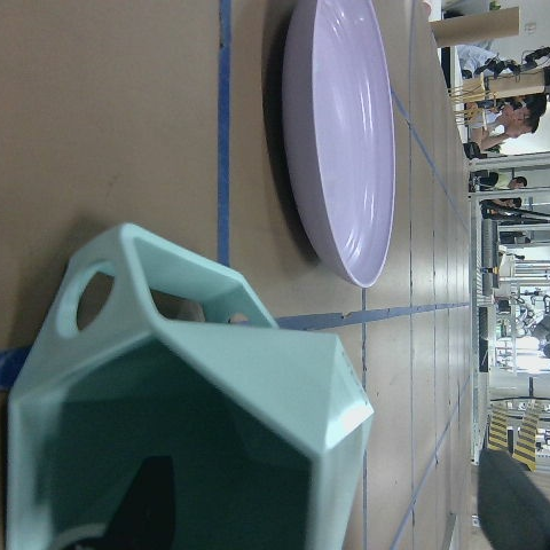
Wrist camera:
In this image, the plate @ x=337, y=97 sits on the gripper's right.
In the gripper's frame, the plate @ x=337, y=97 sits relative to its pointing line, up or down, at 16 centimeters up.
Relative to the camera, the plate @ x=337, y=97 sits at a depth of 37 centimeters.
